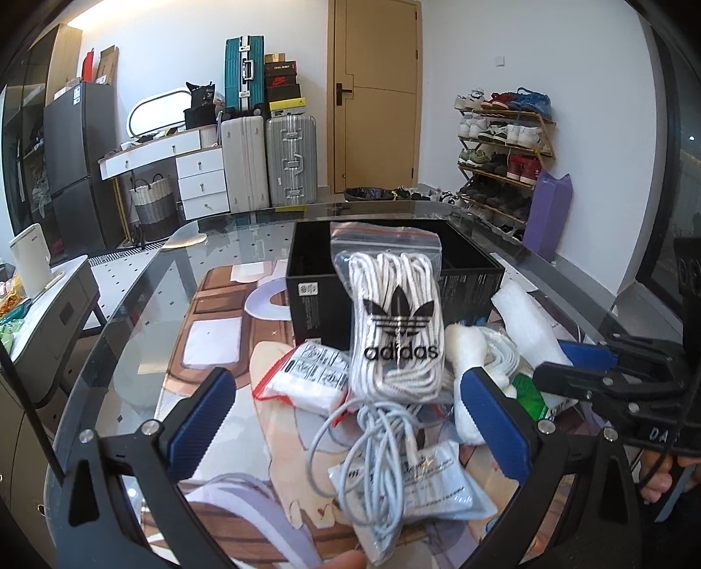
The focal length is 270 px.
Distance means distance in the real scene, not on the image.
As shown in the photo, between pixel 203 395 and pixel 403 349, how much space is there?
0.108 m

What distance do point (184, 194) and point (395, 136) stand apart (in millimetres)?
1933

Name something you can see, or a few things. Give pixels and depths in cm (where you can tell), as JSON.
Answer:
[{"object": "open black box", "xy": [307, 280], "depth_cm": 18.2}, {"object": "purple bag", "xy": [548, 215], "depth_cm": 109.1}, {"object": "red-edged white packet", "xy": [307, 377], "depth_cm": 17.1}, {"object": "coiled white cable", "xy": [373, 451]}]

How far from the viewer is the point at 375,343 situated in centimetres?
14.8

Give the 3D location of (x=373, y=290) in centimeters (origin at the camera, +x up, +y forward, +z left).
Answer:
(0.0, 15.9, -1.4)

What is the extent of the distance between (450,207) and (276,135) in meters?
1.429

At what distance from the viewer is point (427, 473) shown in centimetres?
12.5

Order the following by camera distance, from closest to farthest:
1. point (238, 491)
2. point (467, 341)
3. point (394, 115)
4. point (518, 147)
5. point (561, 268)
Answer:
point (238, 491) → point (467, 341) → point (518, 147) → point (561, 268) → point (394, 115)

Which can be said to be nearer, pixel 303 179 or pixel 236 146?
pixel 236 146

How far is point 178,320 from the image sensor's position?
25.1 centimetres

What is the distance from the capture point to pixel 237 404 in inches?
6.83

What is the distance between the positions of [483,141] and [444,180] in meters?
0.890

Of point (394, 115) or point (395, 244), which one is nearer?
point (395, 244)

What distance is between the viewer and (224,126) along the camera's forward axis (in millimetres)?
1386

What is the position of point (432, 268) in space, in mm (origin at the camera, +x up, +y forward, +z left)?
(15, 179, -57)

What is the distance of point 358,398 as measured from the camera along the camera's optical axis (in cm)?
14.2

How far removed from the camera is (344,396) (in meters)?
0.163

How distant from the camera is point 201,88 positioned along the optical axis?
121.2 cm
